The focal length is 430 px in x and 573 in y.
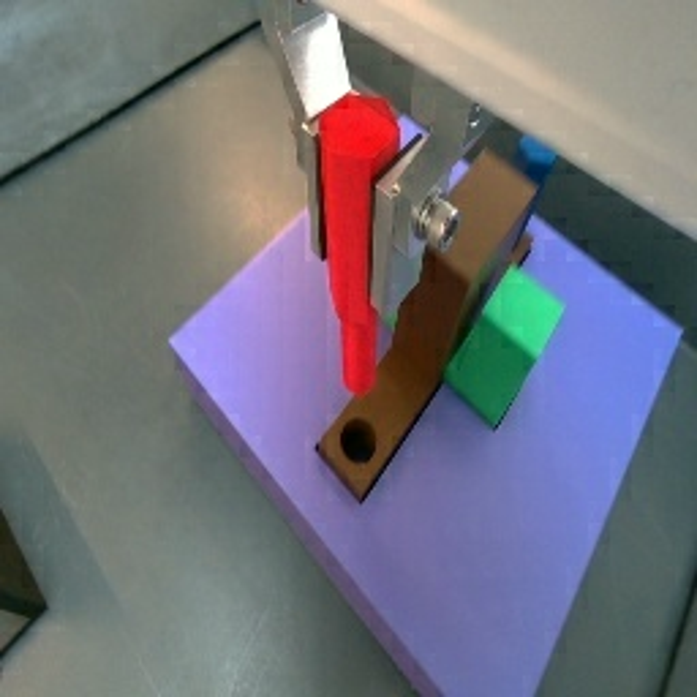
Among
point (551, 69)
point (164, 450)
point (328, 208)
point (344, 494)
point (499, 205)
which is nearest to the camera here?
point (551, 69)

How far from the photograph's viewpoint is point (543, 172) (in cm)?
23.9

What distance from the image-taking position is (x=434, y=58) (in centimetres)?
7.6

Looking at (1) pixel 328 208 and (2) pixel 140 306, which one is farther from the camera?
(2) pixel 140 306

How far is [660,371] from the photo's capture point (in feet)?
0.852

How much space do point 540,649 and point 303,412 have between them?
5.66 inches

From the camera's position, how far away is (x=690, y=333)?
332mm

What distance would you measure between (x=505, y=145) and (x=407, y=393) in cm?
23.4

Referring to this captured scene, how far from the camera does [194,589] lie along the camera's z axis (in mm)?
248

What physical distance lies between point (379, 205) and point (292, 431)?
0.133 m

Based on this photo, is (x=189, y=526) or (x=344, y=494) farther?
(x=189, y=526)

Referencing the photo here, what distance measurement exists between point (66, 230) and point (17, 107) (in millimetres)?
100

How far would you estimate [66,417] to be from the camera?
285mm

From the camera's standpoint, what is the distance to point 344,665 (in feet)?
0.775

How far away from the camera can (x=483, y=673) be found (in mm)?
190

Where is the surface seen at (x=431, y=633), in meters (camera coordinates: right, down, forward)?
(0.042, 0.099, 0.195)

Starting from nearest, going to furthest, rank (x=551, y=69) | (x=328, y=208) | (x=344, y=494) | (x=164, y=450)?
1. (x=551, y=69)
2. (x=328, y=208)
3. (x=344, y=494)
4. (x=164, y=450)

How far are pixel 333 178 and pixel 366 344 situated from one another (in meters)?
0.064

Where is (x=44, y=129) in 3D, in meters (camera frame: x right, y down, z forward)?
(-0.267, -0.148, 0.379)

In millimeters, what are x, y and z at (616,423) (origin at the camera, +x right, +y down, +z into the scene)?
(160, 33, 244)

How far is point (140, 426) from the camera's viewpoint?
0.286m

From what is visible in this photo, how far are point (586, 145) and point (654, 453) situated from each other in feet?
1.014

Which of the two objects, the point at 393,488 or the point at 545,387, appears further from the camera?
the point at 545,387
